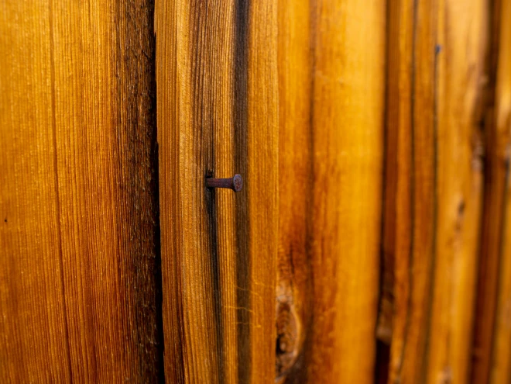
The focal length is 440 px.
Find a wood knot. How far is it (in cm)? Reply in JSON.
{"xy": [286, 339], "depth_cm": 24.0}
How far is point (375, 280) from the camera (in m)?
0.289
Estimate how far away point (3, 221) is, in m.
0.151
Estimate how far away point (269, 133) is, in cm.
21.1
